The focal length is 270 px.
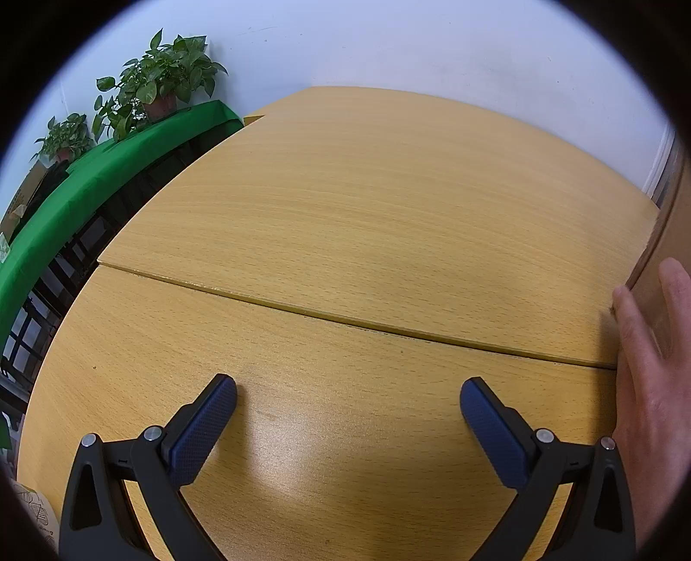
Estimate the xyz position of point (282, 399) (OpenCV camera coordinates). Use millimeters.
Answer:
(-35, 54, 128)

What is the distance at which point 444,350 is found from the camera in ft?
0.475

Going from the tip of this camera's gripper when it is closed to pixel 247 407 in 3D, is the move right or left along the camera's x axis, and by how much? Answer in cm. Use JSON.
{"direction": "left", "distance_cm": 5.3}

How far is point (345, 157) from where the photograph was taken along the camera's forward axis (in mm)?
281

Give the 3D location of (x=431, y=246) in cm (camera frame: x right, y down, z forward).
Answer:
(6.4, -3.8, 19.6)

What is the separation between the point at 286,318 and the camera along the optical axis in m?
0.157

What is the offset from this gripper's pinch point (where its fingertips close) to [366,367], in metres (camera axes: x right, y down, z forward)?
(0.009, 0.004, 0.010)

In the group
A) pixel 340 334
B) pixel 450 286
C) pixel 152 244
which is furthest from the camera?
pixel 152 244

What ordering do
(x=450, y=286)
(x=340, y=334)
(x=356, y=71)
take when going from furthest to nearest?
(x=356, y=71) → (x=450, y=286) → (x=340, y=334)

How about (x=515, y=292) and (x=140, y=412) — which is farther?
(x=515, y=292)

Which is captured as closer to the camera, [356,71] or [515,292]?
[515,292]

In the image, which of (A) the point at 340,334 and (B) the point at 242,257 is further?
(B) the point at 242,257

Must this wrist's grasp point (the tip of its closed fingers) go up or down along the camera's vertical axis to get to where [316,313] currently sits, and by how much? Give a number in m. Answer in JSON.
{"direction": "up", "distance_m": 0.024}

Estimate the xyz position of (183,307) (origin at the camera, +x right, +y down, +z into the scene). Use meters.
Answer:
(-0.116, 0.008, 0.160)

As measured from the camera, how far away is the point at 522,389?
5.03 inches

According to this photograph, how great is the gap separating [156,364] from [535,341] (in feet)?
0.822

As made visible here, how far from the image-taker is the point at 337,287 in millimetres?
171

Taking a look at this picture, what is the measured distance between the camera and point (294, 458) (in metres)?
0.108

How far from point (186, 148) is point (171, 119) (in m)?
0.120

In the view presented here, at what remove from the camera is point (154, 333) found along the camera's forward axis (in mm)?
147

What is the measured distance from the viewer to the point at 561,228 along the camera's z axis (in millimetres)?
219

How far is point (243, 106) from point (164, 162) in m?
0.365

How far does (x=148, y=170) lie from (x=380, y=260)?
0.732m

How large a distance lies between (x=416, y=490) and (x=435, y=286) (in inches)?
4.97

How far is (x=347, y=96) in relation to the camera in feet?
1.668

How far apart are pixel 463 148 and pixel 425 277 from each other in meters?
0.278

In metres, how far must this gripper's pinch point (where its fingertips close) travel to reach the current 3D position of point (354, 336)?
0.023
